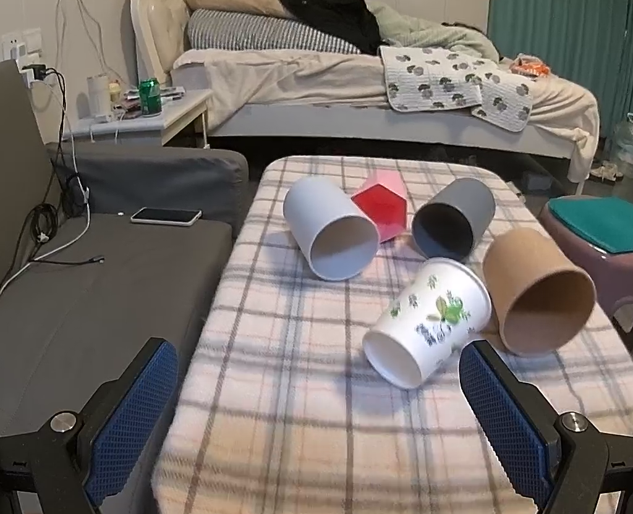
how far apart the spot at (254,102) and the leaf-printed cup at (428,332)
4.7 ft
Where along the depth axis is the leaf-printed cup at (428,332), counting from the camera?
0.8 ft
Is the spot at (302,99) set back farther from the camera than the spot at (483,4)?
No
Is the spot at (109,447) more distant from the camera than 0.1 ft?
Yes
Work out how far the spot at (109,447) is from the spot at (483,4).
10.9 ft
